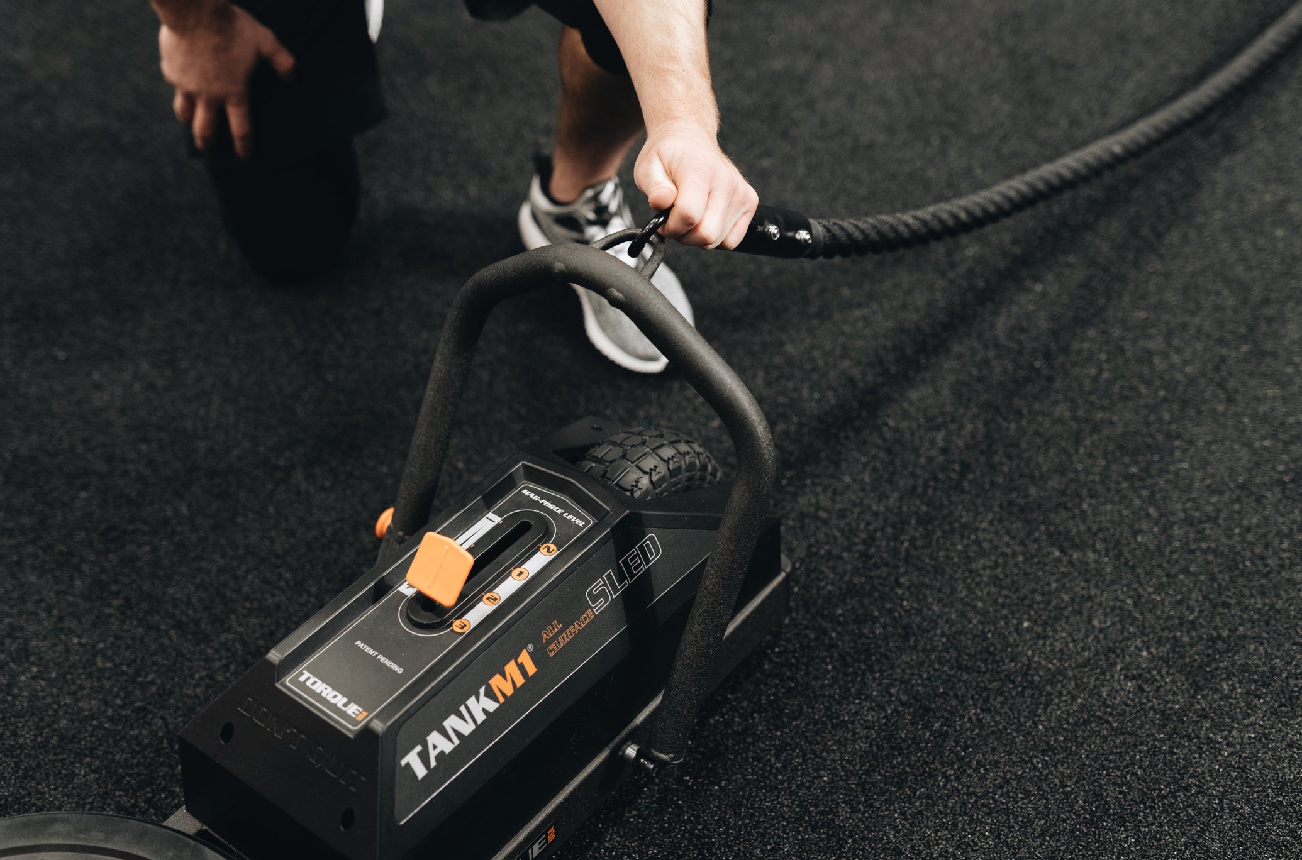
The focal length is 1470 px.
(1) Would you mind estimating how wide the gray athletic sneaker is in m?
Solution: 0.09 m, roughly.
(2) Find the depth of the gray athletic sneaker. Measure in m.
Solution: It's roughly 1.70 m from the lens.
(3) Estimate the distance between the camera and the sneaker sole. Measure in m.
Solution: 1.69 m or so.
